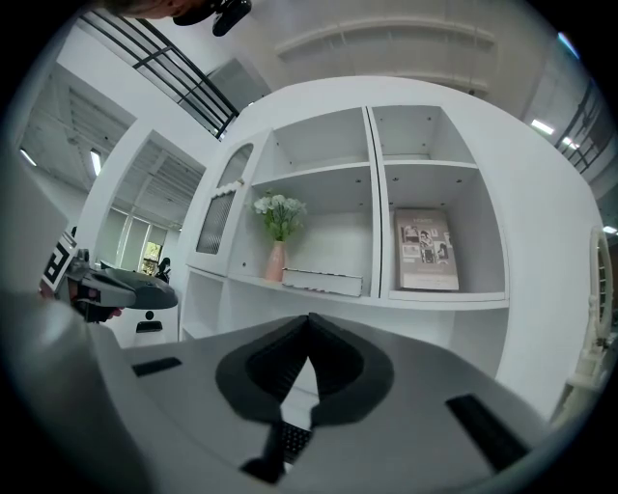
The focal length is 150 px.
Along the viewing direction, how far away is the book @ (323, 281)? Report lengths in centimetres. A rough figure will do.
The camera is 28 cm from the book @ (323, 281).
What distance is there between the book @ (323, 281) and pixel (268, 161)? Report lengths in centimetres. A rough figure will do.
I get 53 cm.
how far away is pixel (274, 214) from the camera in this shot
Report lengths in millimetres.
448 mm or so.
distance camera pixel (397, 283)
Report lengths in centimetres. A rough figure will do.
37 cm, roughly.
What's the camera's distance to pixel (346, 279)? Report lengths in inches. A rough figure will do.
Approximately 10 in.
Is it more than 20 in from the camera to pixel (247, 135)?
yes
